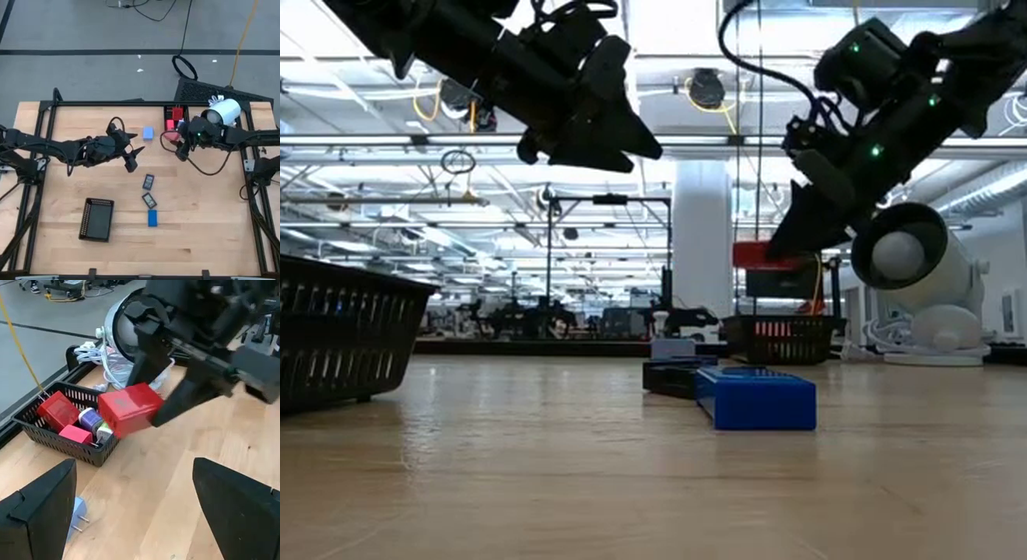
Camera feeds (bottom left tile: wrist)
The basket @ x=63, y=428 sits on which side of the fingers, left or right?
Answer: Left
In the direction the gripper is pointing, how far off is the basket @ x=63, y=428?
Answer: 261 millimetres
